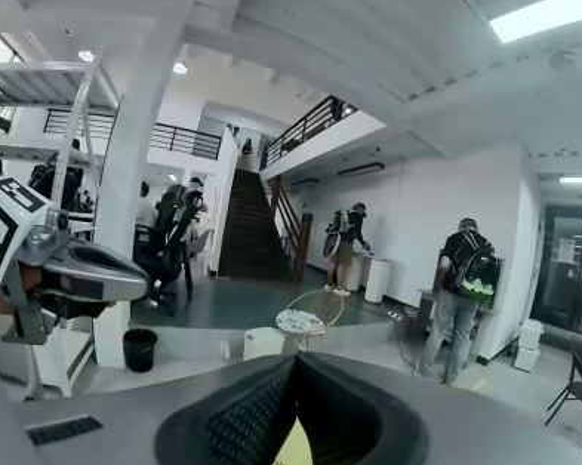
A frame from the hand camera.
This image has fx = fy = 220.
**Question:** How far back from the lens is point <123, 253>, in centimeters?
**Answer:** 124.8

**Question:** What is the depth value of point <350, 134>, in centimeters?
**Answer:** 286.2

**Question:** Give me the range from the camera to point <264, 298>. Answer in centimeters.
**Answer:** 260.0

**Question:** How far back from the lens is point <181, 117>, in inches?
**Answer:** 218.3

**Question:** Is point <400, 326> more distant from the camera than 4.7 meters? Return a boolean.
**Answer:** false

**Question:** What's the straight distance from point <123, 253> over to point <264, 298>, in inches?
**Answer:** 66.1

